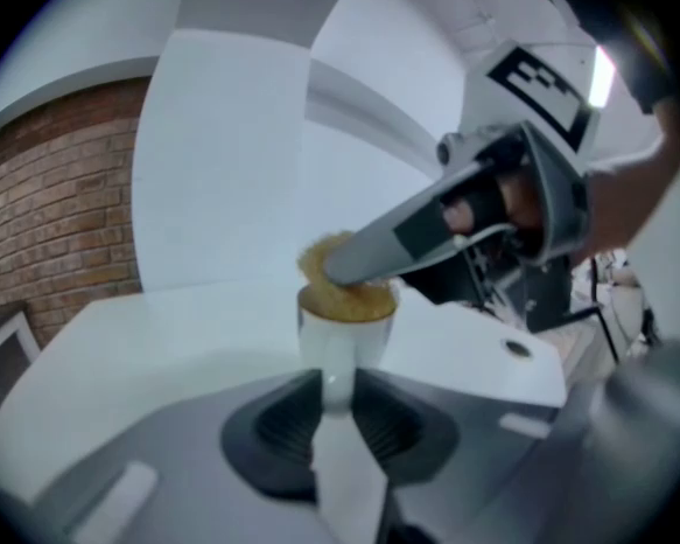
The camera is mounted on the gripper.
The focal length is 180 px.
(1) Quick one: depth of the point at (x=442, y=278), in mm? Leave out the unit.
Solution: 117
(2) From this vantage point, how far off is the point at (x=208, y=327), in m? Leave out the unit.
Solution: 0.220
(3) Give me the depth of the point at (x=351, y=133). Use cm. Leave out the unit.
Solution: 70.0
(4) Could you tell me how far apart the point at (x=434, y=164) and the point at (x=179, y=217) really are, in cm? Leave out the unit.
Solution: 148.1
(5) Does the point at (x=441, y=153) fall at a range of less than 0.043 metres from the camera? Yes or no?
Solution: No
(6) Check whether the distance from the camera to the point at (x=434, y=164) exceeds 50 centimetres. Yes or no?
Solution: Yes
